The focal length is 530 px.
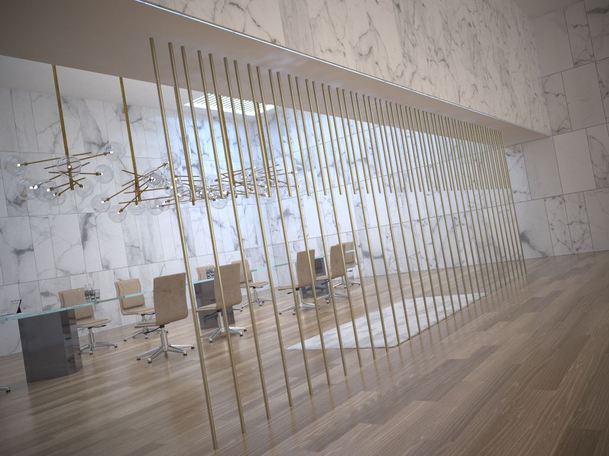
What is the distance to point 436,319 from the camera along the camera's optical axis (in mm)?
5935

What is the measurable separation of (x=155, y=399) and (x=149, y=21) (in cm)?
302

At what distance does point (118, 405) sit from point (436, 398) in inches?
107

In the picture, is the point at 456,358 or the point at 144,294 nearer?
the point at 456,358

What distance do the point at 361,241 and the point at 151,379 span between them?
30.1 ft

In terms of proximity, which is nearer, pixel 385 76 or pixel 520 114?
pixel 385 76

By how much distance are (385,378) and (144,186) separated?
31.8ft

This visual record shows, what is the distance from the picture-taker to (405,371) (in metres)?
4.05

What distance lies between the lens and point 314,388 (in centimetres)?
399

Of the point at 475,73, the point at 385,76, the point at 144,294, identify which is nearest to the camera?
the point at 385,76

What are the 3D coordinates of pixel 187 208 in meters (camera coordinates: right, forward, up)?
(-2.95, 13.30, 0.50)

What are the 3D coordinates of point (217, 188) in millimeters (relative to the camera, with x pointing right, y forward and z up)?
(-1481, 8963, 672)

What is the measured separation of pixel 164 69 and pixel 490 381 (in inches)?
123

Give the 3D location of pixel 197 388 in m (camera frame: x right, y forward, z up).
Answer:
(-0.94, 4.60, -1.40)

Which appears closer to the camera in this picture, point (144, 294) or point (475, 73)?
point (475, 73)

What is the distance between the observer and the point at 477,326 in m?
5.29

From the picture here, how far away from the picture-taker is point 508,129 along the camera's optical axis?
9205 millimetres

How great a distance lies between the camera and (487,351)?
4251mm

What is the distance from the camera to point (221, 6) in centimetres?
327

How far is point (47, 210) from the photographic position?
1042 cm

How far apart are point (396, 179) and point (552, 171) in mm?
3588

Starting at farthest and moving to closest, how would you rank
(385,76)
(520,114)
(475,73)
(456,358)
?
(520,114)
(475,73)
(385,76)
(456,358)

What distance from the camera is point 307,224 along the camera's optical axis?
14882 millimetres
